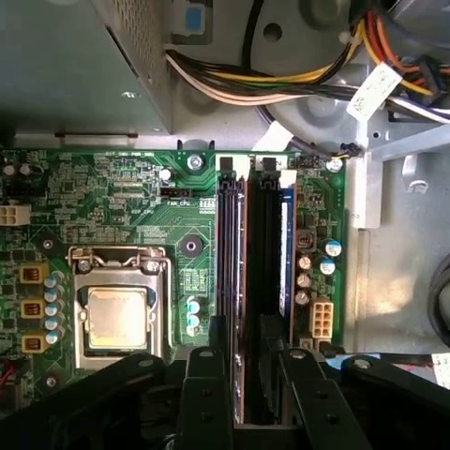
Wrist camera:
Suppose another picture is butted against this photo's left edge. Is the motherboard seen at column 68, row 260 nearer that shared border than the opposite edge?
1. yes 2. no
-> 1. yes
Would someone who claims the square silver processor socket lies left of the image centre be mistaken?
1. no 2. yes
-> 1. no
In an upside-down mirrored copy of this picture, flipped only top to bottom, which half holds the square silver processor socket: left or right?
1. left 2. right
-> 1. left
